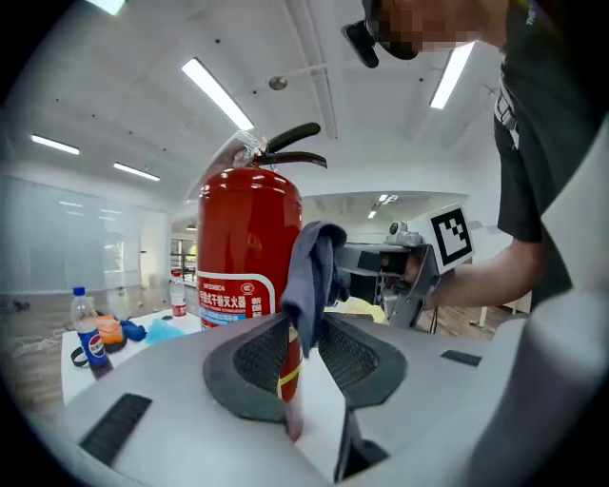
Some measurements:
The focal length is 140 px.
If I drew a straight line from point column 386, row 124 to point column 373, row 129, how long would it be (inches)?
approx. 11.4 inches
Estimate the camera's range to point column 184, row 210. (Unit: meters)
approx. 3.690 meters
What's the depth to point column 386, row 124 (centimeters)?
approx. 208.0 centimeters
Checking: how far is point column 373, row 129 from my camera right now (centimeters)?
approx. 228.1 centimeters
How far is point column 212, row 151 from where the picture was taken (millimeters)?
approx. 2957 millimeters
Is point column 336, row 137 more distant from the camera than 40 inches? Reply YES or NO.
YES
